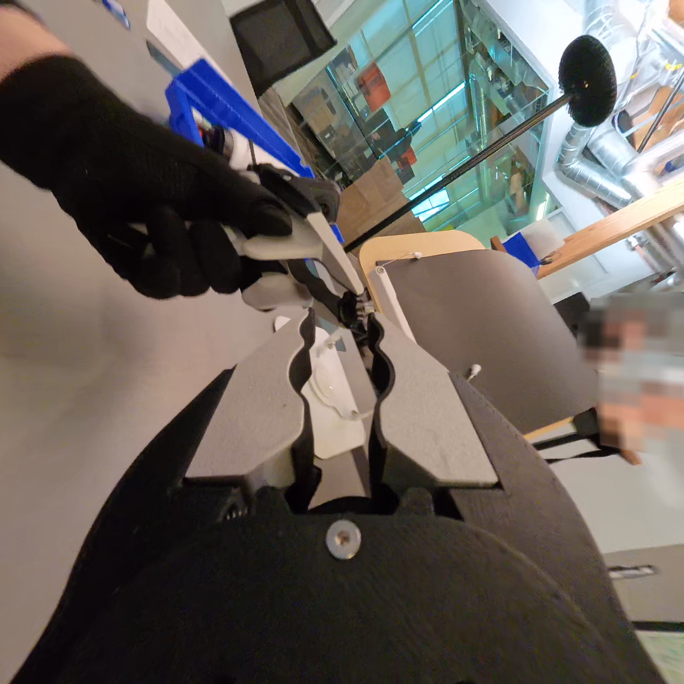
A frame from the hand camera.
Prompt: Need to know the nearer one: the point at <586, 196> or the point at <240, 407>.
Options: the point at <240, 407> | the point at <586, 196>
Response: the point at <240, 407>

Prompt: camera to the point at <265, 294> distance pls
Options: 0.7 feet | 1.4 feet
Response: 0.7 feet

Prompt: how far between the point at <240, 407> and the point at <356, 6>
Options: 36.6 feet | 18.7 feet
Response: 18.7 feet

